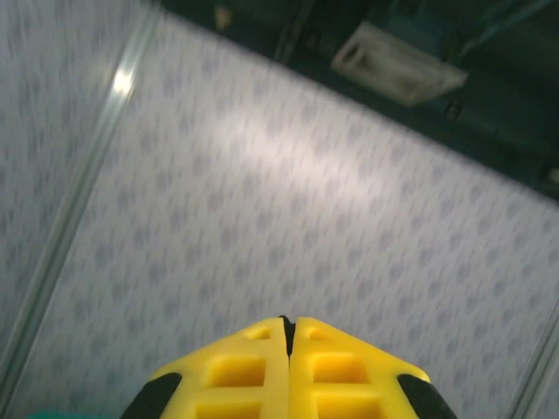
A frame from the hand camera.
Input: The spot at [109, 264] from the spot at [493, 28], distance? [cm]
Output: 197.5 centimetres
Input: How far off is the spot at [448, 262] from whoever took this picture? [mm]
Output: 851 millimetres
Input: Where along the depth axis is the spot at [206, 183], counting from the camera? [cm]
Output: 74.1 centimetres
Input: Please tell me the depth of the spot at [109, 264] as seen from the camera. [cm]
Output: 72.6 centimetres
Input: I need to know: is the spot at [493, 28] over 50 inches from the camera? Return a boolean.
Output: True
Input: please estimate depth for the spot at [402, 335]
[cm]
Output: 85.1 centimetres
